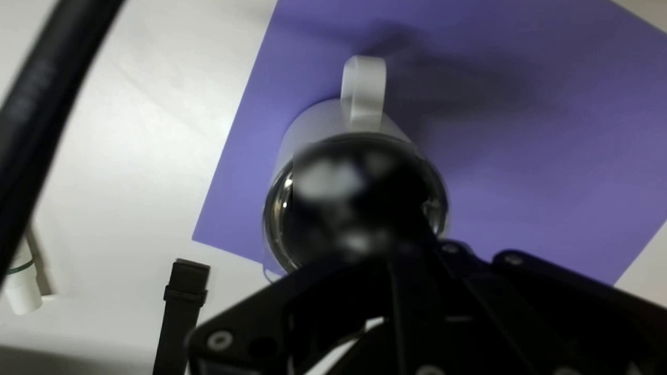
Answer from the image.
Question: Is pixel (415, 111) at a shallower depth than the cup at (315, 128)? Yes or no?
Answer: no

Question: From where this photo was taken, how far away is the lid at (276, 206)? (Unit: cm) Roughly is fine. Spell it out.
Answer: eighteen centimetres

Question: For this photo, is pixel (583, 155) or pixel (125, 58) closer to the camera?
Answer: pixel (125, 58)

Question: How far does the cup at (315, 128) sit from the lid at (276, 206)? (Unit: cm) Roughly is fine. Spell it out.
Answer: four centimetres

Question: Distance from camera: which is greater, pixel (339, 54) or pixel (155, 221)?
Answer: pixel (155, 221)

